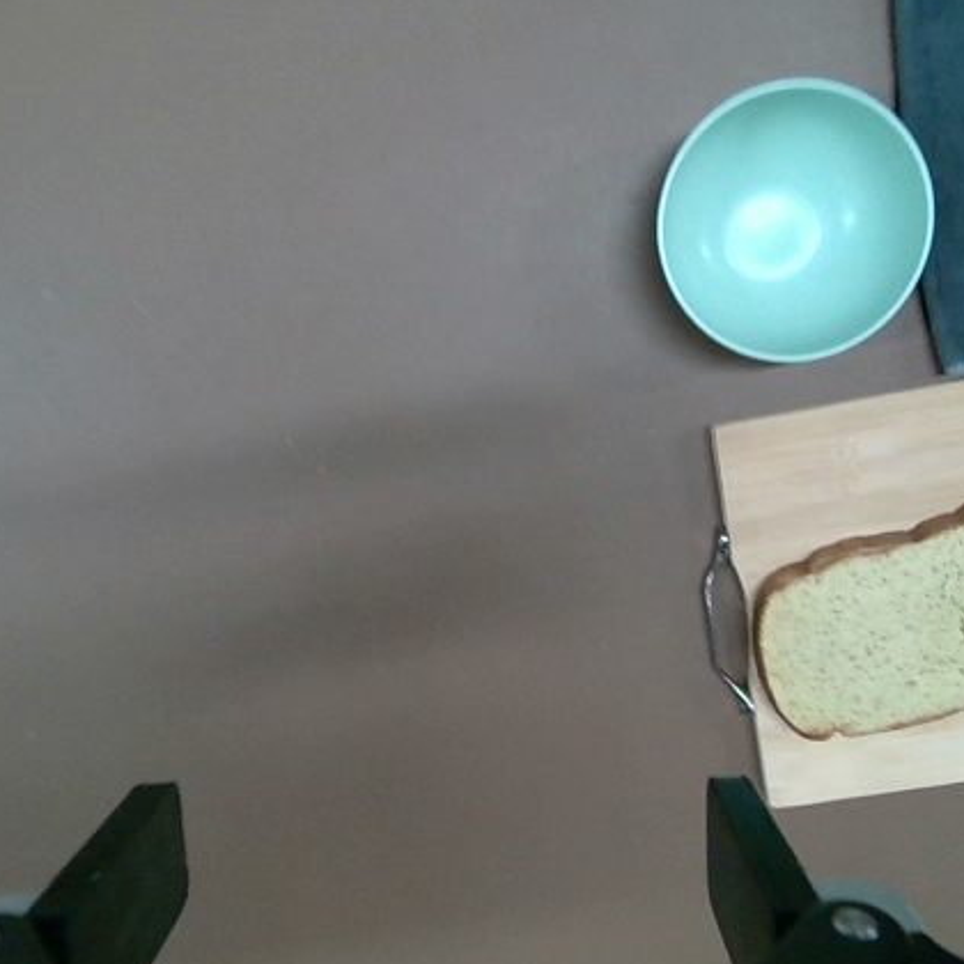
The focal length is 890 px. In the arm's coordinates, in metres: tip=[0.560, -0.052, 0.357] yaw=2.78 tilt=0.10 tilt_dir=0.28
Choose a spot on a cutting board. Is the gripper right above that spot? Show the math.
Cutting board: at (813, 478)
Where the gripper would land: (528, 466)
Gap right in the image ≈ 0.160 m
Gap up in the image ≈ -0.005 m
Image right, in the arm's axes = (cos(yaw), sin(yaw)) = (cos(2.78), sin(2.78)) = (-0.935, 0.354)
Image up, in the arm's axes = (-sin(yaw), cos(yaw)) = (-0.354, -0.935)
Move = gap right * image right + gap up * image up = 0.160 * (-0.935, 0.354) + (-0.005) * (-0.354, -0.935) = (-0.148, 0.061) m
Target = tip + move = (0.560, -0.052) + (-0.148, 0.061) = (0.412, 0.009) m
Length of the move = sqrt((-0.148)^2 + 0.061^2) = 0.160 m
Lined up (within 0.02 m)? 0.160 >= 0.02, so no
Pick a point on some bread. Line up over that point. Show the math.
Bread: at (891, 632)
Where the gripper would land: (528, 466)
Gap right in the image ≈ 0.203 m
Gap up in the image ≈ -0.089 m
Image right, in the arm's axes = (cos(yaw), sin(yaw)) = (cos(2.78), sin(2.78)) = (-0.935, 0.354)
Image up, in the arm's axes = (-sin(yaw), cos(yaw)) = (-0.354, -0.935)
Move = gap right * image right + gap up * image up = 0.203 * (-0.935, 0.354) + (-0.089) * (-0.354, -0.935) = (-0.158, 0.155) m
Target = tip + move = (0.560, -0.052) + (-0.158, 0.155) = (0.402, 0.103) m
Length of the move = sqrt((-0.158)^2 + 0.155^2) = 0.221 m
Already lined up (within 0.02 m)? 0.221 >= 0.02, so no
